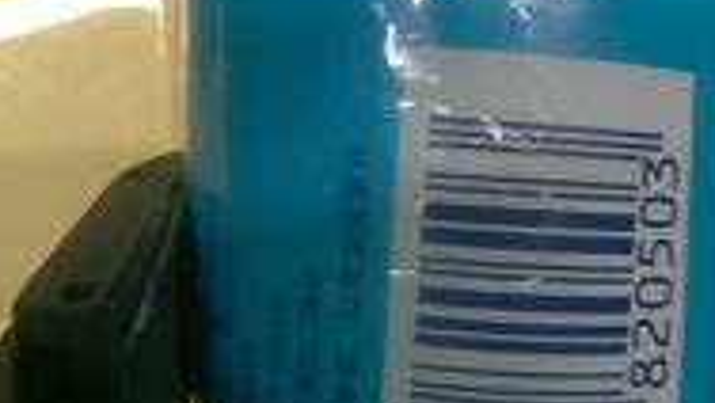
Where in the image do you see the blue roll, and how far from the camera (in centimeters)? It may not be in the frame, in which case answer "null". column 458, row 157, 6.8 cm
